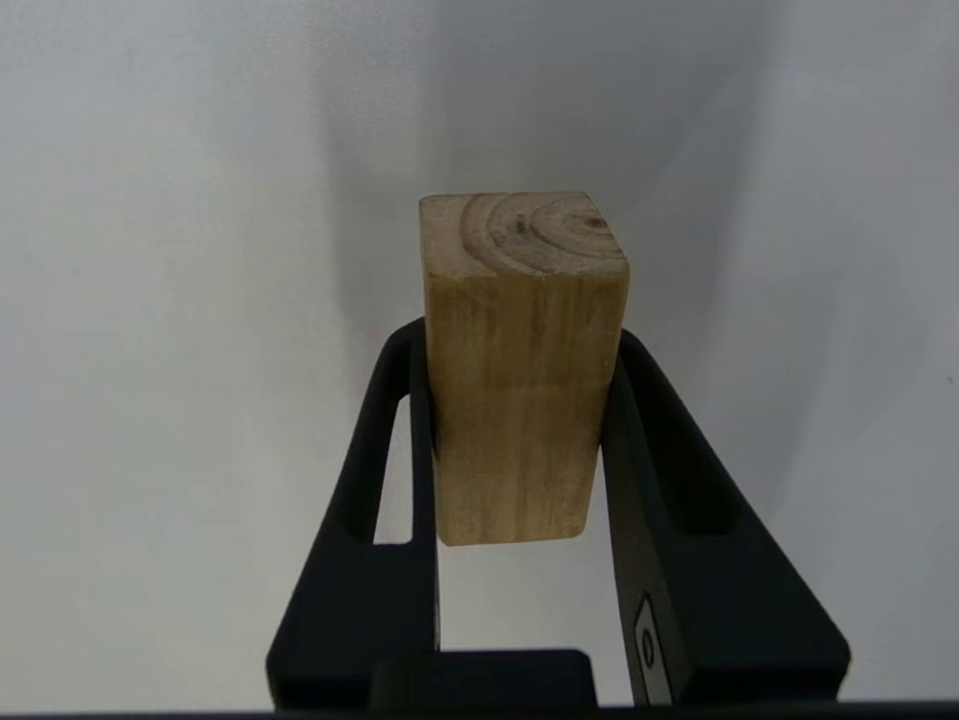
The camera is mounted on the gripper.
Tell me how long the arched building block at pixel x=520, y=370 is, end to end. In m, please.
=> Approx. 0.063m
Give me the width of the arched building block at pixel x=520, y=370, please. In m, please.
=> Approx. 0.028m
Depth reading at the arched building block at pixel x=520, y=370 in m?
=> Approx. 0.098m
